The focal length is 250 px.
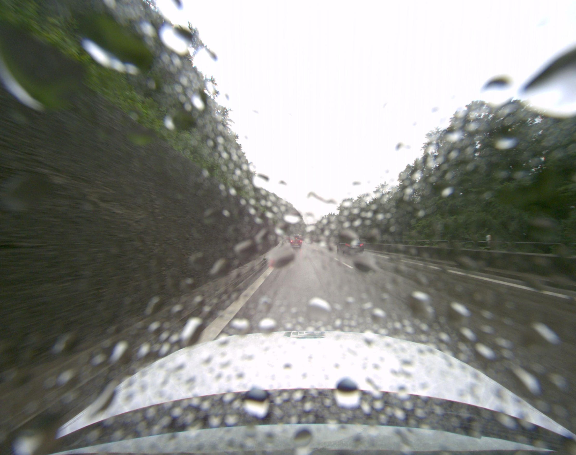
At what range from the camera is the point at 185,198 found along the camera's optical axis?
324 inches

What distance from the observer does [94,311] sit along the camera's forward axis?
12.2 ft

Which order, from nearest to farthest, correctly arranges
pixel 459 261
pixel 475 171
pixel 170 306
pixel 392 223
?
pixel 170 306
pixel 459 261
pixel 475 171
pixel 392 223

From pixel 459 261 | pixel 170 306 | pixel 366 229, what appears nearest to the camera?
pixel 170 306

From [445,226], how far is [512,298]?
1884 centimetres

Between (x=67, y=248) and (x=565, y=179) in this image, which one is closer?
(x=67, y=248)

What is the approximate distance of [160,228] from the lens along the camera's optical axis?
613cm

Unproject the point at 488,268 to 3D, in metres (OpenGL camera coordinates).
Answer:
(8.23, -1.68, -9.76)

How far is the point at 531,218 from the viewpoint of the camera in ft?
55.4

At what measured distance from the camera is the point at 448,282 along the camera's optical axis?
793 centimetres

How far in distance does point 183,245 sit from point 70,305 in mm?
3524

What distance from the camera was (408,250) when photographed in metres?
18.0

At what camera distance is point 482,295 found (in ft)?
20.0

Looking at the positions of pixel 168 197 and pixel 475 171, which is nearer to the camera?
pixel 168 197

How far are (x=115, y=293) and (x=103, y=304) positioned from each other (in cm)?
24

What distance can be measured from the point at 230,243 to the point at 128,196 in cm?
652

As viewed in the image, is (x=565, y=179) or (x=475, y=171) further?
(x=475, y=171)

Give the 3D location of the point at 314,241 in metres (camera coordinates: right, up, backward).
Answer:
(7.02, -3.68, -65.53)

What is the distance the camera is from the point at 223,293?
680cm

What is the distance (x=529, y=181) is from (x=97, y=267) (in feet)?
82.2

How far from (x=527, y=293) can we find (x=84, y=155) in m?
10.3

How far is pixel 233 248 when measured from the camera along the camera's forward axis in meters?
11.7

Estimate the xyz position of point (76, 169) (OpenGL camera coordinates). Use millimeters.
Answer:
(-3363, 910, -4246)
